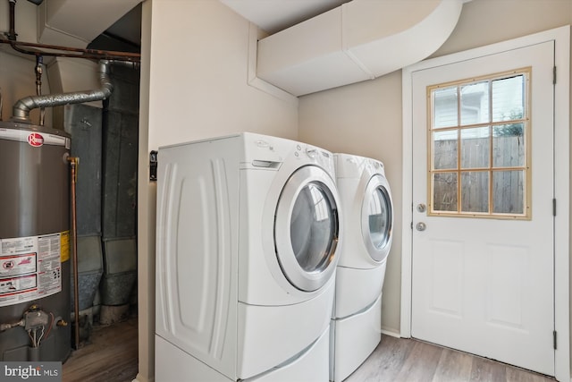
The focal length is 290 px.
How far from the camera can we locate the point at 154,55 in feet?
5.45

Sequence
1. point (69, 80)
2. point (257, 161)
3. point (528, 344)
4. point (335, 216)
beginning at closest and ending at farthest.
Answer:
point (257, 161)
point (335, 216)
point (528, 344)
point (69, 80)

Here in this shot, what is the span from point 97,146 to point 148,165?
115 centimetres

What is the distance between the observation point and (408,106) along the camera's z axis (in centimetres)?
227

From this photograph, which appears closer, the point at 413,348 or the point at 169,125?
the point at 169,125

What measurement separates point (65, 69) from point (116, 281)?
1771 millimetres

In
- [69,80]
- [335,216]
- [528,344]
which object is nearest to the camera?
[335,216]

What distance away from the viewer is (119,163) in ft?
8.23

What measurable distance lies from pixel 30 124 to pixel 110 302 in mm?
1543

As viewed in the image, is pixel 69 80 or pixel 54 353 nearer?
pixel 54 353

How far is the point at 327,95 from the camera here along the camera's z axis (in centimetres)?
273

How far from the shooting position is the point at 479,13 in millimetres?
2033

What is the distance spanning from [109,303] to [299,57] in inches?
101

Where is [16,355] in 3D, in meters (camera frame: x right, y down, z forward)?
(-1.51, 0.92, 1.60)

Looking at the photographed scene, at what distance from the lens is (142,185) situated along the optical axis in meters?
1.69

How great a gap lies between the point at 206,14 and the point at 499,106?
6.94ft

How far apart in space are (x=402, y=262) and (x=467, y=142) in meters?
1.02

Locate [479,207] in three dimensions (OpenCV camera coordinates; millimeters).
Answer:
(1376, 121, 2027)

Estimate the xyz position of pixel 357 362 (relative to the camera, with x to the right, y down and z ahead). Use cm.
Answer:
(47, 112, 186)

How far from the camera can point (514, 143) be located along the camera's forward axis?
1911 mm

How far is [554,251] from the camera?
1777mm

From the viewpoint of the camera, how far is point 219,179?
4.11 feet

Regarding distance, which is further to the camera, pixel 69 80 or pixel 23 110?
pixel 69 80
